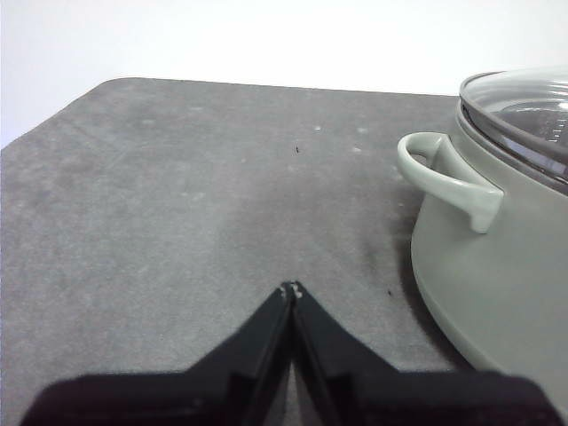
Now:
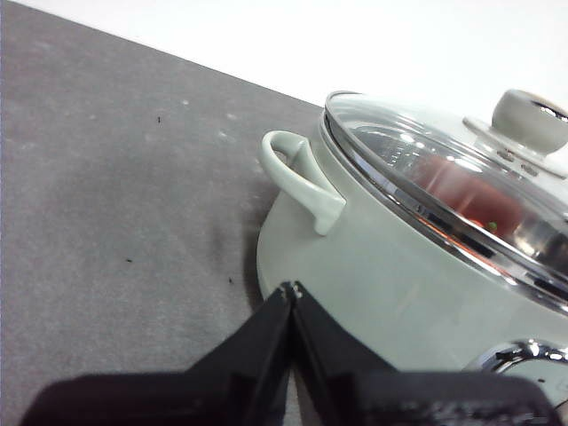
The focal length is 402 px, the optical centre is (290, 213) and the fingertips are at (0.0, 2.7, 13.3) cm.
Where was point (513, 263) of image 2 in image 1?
out of view
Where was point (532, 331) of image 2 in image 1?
out of view
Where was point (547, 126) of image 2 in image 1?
out of view
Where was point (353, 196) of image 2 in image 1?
[511, 185]
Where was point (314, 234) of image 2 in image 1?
[472, 233]
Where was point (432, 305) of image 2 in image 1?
out of view
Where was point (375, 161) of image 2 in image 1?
[531, 141]
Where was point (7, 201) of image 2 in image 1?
[190, 245]
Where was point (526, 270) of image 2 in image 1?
out of view
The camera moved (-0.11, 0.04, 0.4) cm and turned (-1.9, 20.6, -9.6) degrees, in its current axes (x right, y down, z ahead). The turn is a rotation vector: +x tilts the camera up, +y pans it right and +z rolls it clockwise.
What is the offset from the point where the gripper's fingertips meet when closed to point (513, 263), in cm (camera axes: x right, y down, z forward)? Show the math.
Match in image 1: out of view, so can't triangulate
Depth ≈ 17.2 cm
Right of the camera = (x − centre x) × depth / focal length = (513 − 290) × 17.2 / 402 = 9.5 cm
Down from the camera = (y − centre y) × depth / focal length = (263 − 213) × 17.2 / 402 = 2.1 cm
From the fingertips = (right, down, depth) − fingertips = (9.5, 2.1, 17.2) − (0.0, 2.7, 13.3) = (9.5, -0.6, 3.9) cm
Would the fingertips close on that exact spot? no
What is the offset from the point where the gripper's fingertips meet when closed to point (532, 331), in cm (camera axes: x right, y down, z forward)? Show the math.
Match in image 1: out of view, so can't triangulate
Depth ≈ 17.7 cm
Right of the camera = (x − centre x) × depth / focal length = (532 − 290) × 17.7 / 402 = 10.7 cm
Down from the camera = (y − centre y) × depth / focal length = (331 − 213) × 17.7 / 402 = 5.2 cm
From the fingertips = (right, down, depth) − fingertips = (10.7, 5.2, 17.7) − (0.0, 2.7, 13.3) = (10.7, 2.5, 4.4) cm
Would the fingertips close on that exact spot? no
